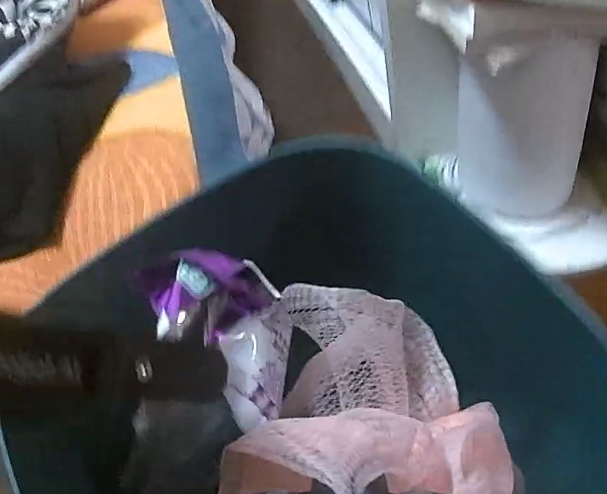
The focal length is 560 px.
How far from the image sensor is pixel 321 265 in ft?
1.108

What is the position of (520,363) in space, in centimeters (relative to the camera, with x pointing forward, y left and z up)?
(25.1, -10.3, -5.3)

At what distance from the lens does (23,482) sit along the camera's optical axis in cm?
19.4

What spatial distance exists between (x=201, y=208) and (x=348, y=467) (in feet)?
0.610

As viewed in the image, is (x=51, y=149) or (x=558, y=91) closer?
(x=51, y=149)

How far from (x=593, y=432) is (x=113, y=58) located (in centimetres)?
49.4

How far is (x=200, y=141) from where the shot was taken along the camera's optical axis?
0.410 metres

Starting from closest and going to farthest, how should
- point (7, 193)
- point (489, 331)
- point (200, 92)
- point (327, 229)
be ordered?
1. point (489, 331)
2. point (327, 229)
3. point (7, 193)
4. point (200, 92)

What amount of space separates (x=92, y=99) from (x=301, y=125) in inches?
25.44

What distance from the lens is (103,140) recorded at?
0.429m

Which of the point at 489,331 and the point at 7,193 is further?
the point at 7,193

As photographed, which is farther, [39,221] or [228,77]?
[228,77]

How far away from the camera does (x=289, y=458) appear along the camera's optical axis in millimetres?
125

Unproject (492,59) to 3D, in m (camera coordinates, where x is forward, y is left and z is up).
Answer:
(0.550, -0.192, 0.203)

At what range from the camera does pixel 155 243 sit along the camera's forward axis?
277 mm

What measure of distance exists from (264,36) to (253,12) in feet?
0.508

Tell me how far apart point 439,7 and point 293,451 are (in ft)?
1.976

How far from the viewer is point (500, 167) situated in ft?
2.400

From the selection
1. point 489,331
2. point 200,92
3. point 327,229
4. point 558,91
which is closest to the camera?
point 489,331

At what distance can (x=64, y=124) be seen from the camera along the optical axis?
41.7 centimetres

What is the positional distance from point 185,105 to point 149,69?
0.083 metres

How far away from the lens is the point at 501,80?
0.626 meters

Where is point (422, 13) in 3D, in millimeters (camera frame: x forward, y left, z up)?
(649, -139, 294)
